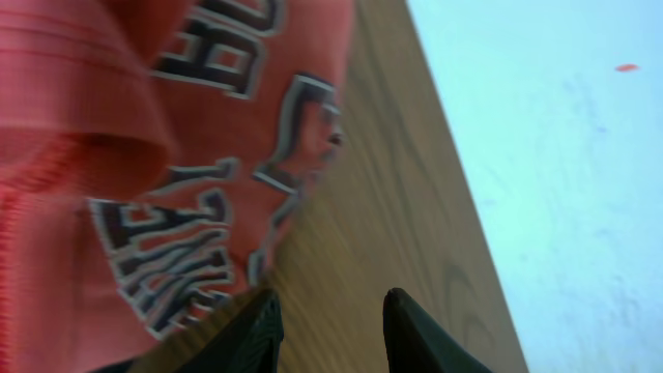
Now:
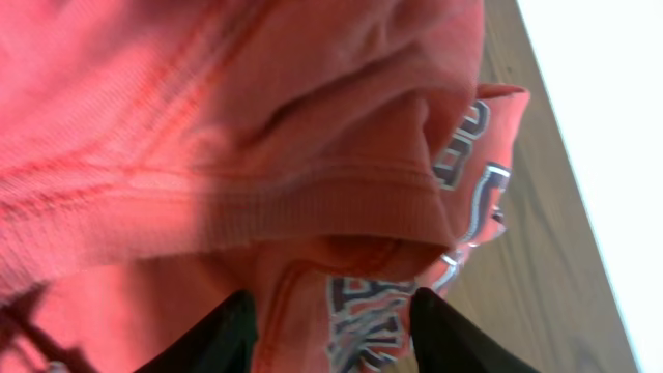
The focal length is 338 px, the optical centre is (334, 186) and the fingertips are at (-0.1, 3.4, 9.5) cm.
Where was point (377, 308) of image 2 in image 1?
[184, 241]
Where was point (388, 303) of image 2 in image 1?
[203, 235]
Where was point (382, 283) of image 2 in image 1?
[182, 212]
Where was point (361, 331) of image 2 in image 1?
[171, 269]
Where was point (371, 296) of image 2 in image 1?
[170, 228]
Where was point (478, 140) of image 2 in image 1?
[270, 40]
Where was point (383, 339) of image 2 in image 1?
[212, 276]
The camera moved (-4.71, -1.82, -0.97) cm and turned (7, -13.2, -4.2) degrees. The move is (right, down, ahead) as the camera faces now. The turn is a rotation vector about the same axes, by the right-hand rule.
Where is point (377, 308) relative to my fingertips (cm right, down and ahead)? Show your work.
Same point in image 1: (184, 241)
Lens distortion: small
Without the rotation = (184, 241) rotated by (-7, 13.2, 4.2) degrees = (263, 271)
Shift in x = 263 - 377 = -114 px
Pixels from centre = 263 - 334 = -71 px
Depth = (focal length * move right - pixels from centre * move ahead) / shift = (338 * (-4.71) - (-71) * (-0.97)) / (-114) = (-1591.98 - 68.87) / (-114) = -1660.85 / (-114) = 14.6 cm
Right of the camera = (x - centre x) * depth / focal length = (377 - 334) * 14.6 / 338 = 1.9 cm
Down from the camera = (y - centre y) * depth / focal length = (308 - 186) * 14.6 / 338 = 5.3 cm
Offset = (right, down, depth) - fingertips = (1.9, 5.3, 14.6) - (-0.1, 3.4, 9.5) = (2.0, 1.9, 5.1) cm
Between the fingers? no
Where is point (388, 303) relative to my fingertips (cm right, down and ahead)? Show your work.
Same point in image 1: (203, 235)
Lens distortion: small
Without the rotation = (203, 235) rotated by (-7, 13.2, 4.2) degrees = (280, 267)
Shift in x = 280 - 388 = -108 px
Pixels from centre = 280 - 334 = -54 px
Depth = (focal length * move right - pixels from centre * move ahead) / shift = (338 * (-4.71) - (-54) * (-0.97)) / (-108) = (-1591.98 - 52.38) / (-108) = -1644.36 / (-108) = 15.2 cm
Right of the camera = (x - centre x) * depth / focal length = (388 - 334) * 15.2 / 338 = 2.4 cm
Down from the camera = (y - centre y) * depth / focal length = (303 - 186) * 15.2 / 338 = 5.3 cm
Offset = (right, down, depth) - fingertips = (2.4, 5.3, 15.2) - (-0.1, 3.4, 9.5) = (2.5, 1.9, 5.7) cm
Between the fingers? no
